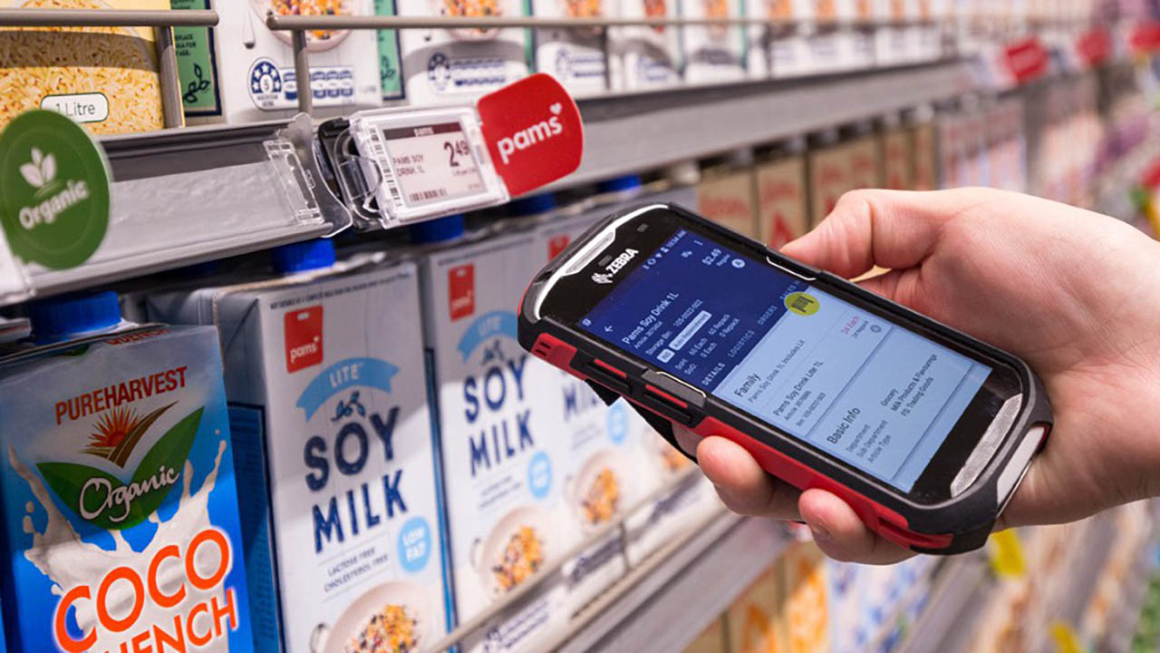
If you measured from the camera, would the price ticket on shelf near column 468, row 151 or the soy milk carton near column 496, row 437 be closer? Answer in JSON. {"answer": "price ticket on shelf"}
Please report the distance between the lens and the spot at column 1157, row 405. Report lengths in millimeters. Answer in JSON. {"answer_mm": 713}
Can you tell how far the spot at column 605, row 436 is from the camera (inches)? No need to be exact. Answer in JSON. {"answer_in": 32}
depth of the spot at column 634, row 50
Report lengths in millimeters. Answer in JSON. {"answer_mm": 797}
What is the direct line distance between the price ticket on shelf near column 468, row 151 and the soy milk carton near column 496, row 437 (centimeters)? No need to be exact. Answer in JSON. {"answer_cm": 16}
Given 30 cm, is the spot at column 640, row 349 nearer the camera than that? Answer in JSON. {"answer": false}
